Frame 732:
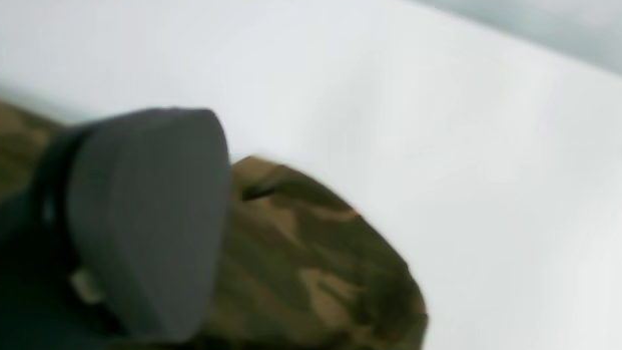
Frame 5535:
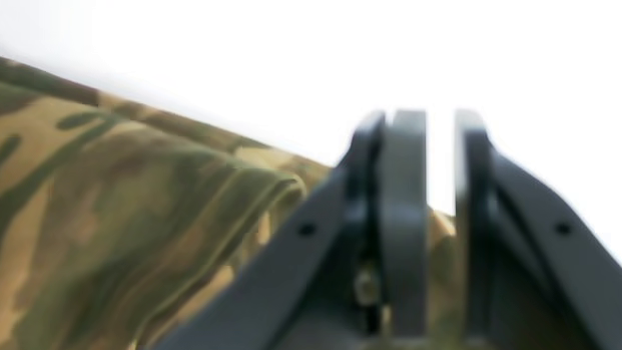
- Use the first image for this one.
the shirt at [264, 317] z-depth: 0.295 meters
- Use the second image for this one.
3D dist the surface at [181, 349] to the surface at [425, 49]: 0.263 meters
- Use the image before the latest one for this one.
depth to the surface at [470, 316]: 0.319 meters
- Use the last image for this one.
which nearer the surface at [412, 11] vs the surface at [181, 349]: the surface at [181, 349]
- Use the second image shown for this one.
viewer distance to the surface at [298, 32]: 0.298 meters
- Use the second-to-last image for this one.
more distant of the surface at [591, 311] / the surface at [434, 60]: the surface at [434, 60]
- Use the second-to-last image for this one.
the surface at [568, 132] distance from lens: 0.390 meters
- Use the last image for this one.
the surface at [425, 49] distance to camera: 0.300 meters
